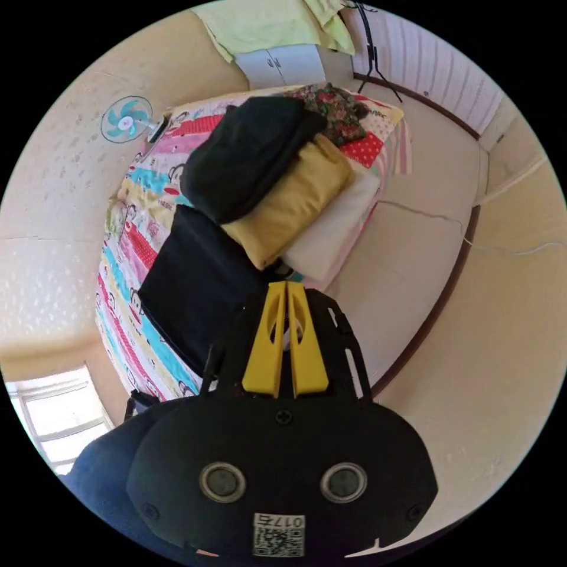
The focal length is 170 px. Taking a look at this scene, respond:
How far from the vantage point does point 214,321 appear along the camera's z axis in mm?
305

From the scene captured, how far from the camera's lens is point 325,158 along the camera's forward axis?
170mm

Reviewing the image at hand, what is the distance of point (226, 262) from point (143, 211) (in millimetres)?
815

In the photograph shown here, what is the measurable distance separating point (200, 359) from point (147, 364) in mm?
721

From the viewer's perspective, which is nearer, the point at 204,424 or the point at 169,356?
the point at 204,424

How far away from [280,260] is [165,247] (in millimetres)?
284

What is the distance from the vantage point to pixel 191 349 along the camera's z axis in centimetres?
32.0

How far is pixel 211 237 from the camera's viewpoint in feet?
0.908

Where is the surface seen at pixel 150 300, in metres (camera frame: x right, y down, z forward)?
(-0.325, 0.031, 0.326)

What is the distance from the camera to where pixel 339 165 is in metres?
0.168

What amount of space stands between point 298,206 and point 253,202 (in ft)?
0.202

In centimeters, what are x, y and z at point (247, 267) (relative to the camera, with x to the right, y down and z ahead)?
(-6.0, -3.4, 27.0)

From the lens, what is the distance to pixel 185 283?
0.315m

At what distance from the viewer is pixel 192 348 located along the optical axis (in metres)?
0.320

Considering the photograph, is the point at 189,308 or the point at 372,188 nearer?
the point at 372,188

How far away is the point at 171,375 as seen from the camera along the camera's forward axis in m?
0.587

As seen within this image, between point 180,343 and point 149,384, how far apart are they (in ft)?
2.736

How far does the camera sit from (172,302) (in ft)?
1.057

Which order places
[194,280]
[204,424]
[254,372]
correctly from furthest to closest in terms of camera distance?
[194,280] > [254,372] > [204,424]

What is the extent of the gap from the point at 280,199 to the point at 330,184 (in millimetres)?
70

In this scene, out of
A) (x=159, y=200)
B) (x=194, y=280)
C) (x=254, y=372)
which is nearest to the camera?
(x=254, y=372)

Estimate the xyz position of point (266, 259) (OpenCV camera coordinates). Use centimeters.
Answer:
(-2.6, -4.2, 23.9)

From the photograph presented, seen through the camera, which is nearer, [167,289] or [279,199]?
[279,199]
